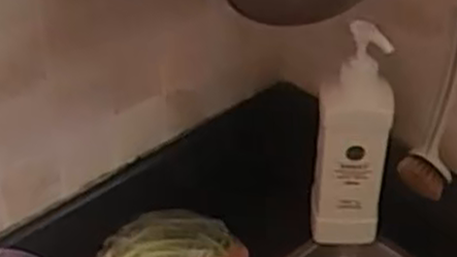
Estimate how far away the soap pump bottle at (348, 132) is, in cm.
93.5
